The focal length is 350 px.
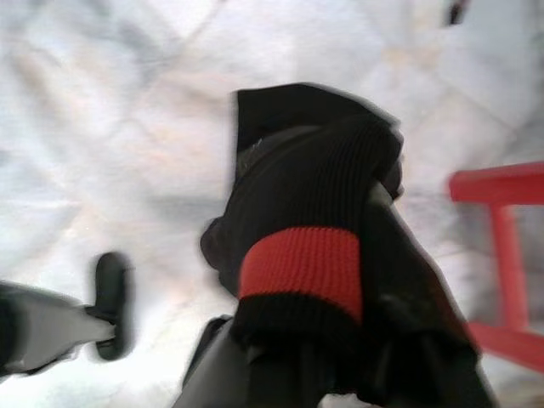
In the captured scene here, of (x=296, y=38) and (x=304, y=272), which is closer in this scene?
(x=304, y=272)

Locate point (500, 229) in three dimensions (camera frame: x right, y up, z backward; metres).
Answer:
(0.388, -0.046, -0.589)

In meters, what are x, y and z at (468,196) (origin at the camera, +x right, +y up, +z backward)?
(0.371, 0.010, -0.654)

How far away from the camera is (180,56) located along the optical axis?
0.69m

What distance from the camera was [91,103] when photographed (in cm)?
68.3

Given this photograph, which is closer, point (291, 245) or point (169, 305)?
point (291, 245)

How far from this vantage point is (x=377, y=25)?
716 mm

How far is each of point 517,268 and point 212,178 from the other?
0.56 meters

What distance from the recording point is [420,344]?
74mm

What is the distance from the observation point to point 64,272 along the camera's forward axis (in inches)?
25.97

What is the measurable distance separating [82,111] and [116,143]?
0.09m

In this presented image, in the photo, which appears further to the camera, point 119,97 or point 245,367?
point 119,97

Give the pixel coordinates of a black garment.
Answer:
[314, 204]

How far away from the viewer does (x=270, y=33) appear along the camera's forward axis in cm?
70.6

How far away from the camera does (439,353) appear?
0.236ft

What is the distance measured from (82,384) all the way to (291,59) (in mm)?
750

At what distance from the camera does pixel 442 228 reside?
69.6 cm

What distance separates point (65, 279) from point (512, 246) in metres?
0.81
